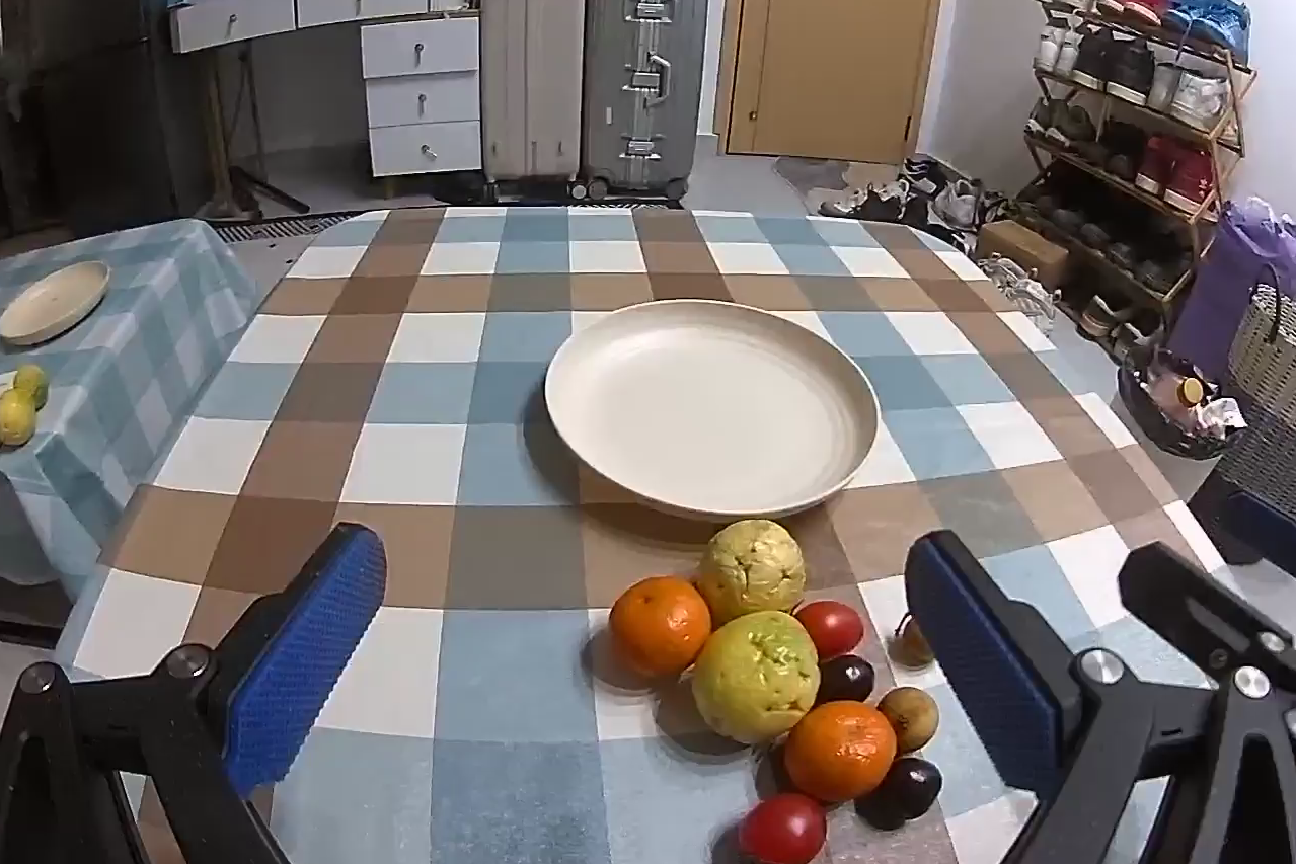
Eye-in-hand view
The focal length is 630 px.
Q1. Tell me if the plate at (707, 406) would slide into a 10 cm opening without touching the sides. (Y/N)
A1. N

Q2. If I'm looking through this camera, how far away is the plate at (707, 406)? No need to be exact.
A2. 44 cm

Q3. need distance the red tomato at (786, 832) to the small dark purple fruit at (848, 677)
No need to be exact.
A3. 8 cm

